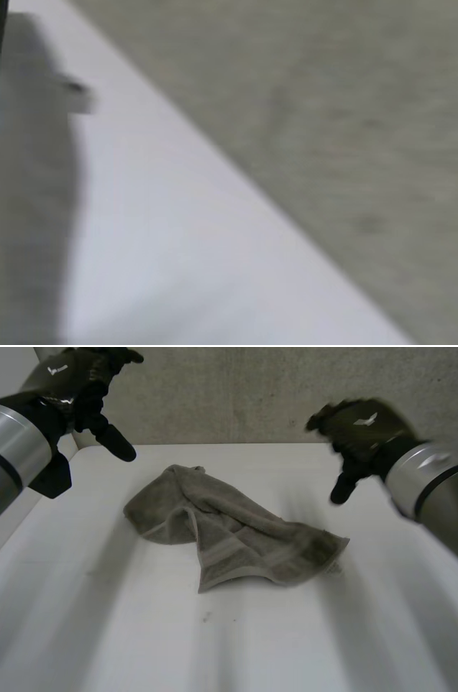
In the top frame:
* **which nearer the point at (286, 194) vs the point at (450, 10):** point at (450, 10)
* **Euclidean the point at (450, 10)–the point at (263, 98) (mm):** 251
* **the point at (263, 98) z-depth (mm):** 732
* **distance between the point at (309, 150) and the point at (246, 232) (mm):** 142
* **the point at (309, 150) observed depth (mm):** 714
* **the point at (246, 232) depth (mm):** 648
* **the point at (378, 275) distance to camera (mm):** 696
